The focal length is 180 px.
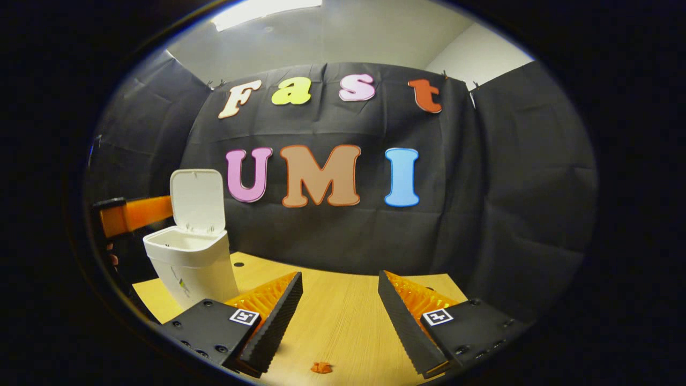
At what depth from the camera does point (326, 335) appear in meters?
0.341

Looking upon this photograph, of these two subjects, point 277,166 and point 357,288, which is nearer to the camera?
point 357,288

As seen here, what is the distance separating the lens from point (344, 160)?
0.730 m

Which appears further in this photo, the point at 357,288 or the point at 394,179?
the point at 394,179

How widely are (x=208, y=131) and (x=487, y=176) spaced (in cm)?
161.4

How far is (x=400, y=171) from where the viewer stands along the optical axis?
28.07 inches

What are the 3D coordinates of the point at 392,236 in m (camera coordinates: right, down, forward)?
(0.236, 0.133, 0.742)

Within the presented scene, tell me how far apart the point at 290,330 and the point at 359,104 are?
1.028 metres

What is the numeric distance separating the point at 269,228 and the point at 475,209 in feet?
3.363

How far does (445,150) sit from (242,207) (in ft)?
3.445

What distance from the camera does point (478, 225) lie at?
2.255 feet

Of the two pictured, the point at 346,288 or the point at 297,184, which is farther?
the point at 297,184

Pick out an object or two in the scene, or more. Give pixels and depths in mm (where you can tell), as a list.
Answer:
- wooden table (332,326): 380 mm
- small orange crumpled scrap (321,367)
- bin (193,265)

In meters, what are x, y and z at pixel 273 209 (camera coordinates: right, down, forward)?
(-0.306, 0.000, 0.794)

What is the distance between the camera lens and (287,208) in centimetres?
78.5

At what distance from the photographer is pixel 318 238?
78.2cm

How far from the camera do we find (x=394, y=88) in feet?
2.291

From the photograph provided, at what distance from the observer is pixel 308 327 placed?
1.209 feet
